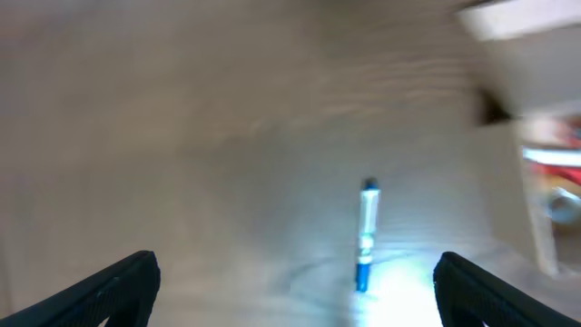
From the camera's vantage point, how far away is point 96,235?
1.562ft

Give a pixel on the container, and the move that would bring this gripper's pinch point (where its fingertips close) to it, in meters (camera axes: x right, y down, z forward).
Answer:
[536, 163], offset (0.279, -0.034, 0.239)

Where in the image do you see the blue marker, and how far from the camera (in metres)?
[365,233], 0.381 metres

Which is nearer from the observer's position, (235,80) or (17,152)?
(235,80)

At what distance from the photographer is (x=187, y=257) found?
0.440 m

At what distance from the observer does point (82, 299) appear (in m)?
0.066

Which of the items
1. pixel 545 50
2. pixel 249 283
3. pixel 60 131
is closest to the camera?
pixel 545 50

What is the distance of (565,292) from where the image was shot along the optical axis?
33.6 centimetres

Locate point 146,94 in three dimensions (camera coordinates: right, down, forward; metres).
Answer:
(-0.220, -0.106, 0.441)

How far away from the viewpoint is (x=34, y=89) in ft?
1.604

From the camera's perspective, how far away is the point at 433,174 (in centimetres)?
35.9

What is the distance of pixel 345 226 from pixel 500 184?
0.189 m

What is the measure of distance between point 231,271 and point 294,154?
193 millimetres

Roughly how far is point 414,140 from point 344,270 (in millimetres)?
190

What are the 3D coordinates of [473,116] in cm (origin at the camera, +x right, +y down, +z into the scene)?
(21.3, -5.6, 34.6)

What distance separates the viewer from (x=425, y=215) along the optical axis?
36.4 cm

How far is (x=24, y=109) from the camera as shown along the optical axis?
496 millimetres

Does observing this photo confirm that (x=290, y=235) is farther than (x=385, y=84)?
Yes

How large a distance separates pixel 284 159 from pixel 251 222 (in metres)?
0.101
